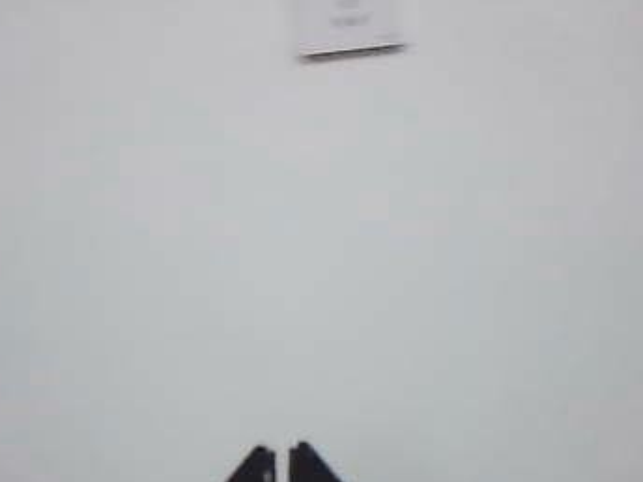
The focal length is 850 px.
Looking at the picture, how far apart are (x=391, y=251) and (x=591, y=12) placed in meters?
0.27

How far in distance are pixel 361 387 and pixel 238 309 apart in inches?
5.22

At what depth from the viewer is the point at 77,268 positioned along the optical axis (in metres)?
0.76

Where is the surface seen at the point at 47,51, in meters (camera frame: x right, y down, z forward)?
(-0.243, -0.168, 0.753)

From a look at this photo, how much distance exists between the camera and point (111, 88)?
75.4 centimetres

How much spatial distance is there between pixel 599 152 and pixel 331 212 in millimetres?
239

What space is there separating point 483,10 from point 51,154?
402 millimetres

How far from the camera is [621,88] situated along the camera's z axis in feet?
2.48

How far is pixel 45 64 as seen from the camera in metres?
0.75

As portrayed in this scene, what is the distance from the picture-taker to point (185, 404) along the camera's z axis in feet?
2.51

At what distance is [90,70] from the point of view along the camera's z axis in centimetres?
75.4

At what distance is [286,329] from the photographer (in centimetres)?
76.1

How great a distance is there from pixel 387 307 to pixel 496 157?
0.16 meters

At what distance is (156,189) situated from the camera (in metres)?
0.76

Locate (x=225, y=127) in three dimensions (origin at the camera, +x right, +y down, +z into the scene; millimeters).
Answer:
(-86, -101, 756)

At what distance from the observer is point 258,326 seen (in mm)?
761

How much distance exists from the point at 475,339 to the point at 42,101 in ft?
1.45

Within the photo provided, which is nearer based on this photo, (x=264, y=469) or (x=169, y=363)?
(x=264, y=469)

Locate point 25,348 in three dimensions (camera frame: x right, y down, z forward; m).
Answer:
(-0.268, 0.097, 0.758)

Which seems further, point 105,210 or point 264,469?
point 105,210
